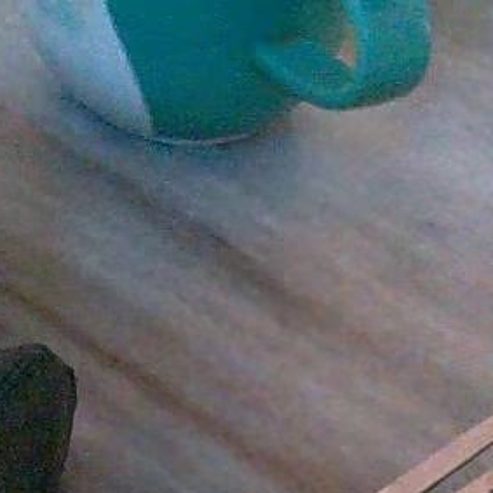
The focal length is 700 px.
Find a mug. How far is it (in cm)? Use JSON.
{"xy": [187, 40], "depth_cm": 13.7}
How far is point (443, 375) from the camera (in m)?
0.137
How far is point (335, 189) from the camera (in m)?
0.168
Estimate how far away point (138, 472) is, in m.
0.113
